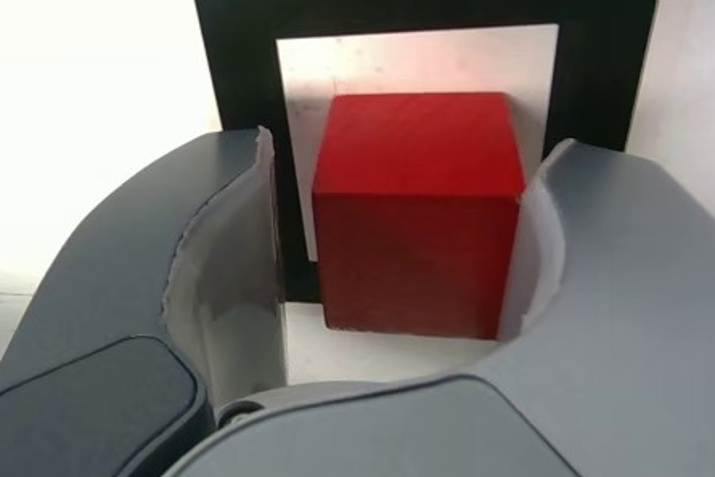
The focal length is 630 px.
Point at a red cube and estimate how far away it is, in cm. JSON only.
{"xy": [418, 185], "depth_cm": 12.0}
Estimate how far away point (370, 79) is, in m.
0.15
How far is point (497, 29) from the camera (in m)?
0.14
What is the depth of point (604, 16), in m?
0.13
